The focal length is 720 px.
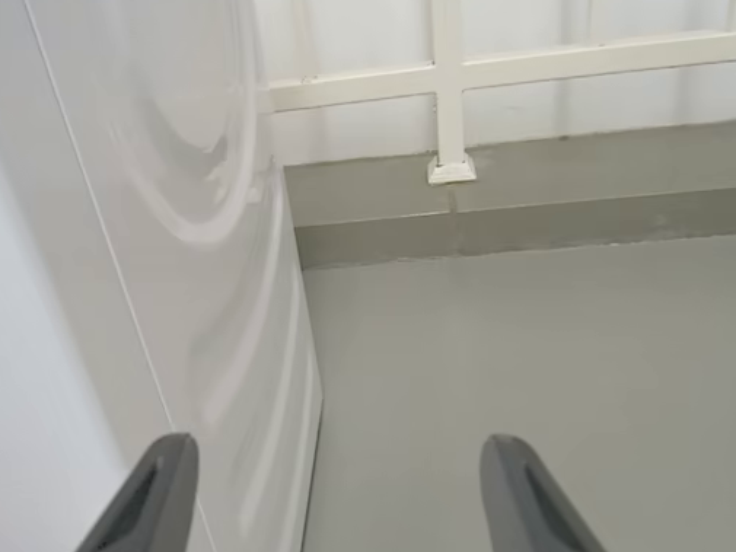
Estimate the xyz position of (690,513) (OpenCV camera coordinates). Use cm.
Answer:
(29.4, 21.6, 64.6)

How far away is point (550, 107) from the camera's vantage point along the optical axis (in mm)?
1329

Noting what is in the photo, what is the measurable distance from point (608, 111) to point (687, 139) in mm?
140

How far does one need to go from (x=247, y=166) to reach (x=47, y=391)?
0.324m

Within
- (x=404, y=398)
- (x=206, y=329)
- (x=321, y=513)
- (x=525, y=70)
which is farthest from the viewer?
(x=525, y=70)

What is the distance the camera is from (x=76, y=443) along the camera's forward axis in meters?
0.282

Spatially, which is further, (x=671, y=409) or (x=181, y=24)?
(x=671, y=409)

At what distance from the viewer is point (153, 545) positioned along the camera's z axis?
81mm

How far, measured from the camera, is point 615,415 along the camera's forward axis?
0.781 metres

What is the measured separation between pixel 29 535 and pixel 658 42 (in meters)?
1.121

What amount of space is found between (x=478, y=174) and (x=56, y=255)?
1.042 meters

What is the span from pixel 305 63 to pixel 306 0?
9.0 cm

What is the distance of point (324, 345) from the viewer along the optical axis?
0.975 metres

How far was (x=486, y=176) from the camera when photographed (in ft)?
4.040

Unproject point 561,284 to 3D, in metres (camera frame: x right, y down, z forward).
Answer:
(0.271, 0.016, 1.047)

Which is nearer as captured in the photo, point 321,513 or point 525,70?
point 321,513

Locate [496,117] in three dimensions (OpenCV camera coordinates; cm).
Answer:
(21.9, -27.0, 133.1)

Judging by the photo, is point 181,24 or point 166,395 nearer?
point 166,395

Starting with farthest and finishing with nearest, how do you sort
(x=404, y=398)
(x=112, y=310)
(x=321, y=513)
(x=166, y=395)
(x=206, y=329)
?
(x=404, y=398) → (x=321, y=513) → (x=206, y=329) → (x=166, y=395) → (x=112, y=310)

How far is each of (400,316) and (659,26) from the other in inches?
23.89

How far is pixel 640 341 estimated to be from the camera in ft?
2.947

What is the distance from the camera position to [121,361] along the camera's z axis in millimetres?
298

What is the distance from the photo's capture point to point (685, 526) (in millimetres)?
634
